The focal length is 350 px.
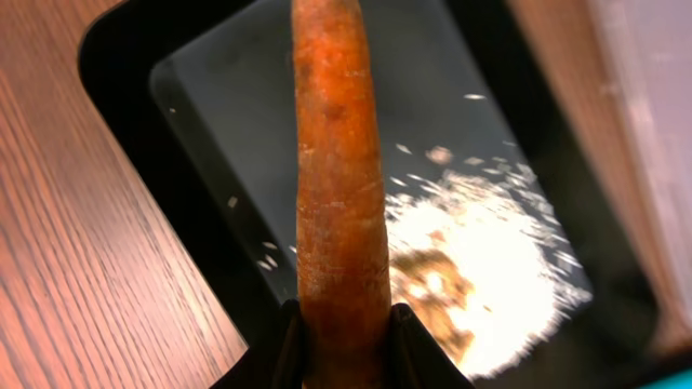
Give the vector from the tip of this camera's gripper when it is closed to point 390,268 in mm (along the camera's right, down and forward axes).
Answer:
(25, 8, 103)

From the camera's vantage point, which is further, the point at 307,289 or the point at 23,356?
the point at 23,356

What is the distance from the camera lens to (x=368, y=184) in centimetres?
9.0

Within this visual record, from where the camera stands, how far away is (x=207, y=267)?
18.4cm

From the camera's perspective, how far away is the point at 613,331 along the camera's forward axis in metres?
0.192

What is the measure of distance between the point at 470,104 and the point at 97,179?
0.724ft

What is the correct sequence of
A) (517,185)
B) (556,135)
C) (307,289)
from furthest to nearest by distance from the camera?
(517,185) → (556,135) → (307,289)

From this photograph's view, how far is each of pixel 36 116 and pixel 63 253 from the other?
82 mm

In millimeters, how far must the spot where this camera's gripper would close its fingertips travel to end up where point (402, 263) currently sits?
108

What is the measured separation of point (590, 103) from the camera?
7.83 inches

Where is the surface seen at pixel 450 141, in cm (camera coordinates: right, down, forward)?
(5.8, -3.1, 19.9)

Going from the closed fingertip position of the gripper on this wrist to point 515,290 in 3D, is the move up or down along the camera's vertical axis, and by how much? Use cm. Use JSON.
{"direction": "down", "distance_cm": 2.1}

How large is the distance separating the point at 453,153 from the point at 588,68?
9.0cm

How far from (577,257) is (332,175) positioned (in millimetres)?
187

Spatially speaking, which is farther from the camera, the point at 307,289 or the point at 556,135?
the point at 556,135

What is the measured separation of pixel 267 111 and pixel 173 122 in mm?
54

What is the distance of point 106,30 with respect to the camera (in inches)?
6.41

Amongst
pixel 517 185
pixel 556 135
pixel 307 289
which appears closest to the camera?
pixel 307 289

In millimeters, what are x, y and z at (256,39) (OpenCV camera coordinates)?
(-50, -87, 194)

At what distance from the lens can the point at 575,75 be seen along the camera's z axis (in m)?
0.197

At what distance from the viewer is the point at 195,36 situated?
19.2 centimetres

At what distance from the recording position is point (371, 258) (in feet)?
0.283

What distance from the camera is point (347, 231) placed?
85 millimetres

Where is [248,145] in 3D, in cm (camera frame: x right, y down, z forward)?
(-5.7, -2.9, 20.0)

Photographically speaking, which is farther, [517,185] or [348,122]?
[517,185]

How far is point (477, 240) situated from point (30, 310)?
27.2 cm

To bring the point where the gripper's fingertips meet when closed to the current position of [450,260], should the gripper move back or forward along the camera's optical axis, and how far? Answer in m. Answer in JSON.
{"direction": "forward", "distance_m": 0.101}
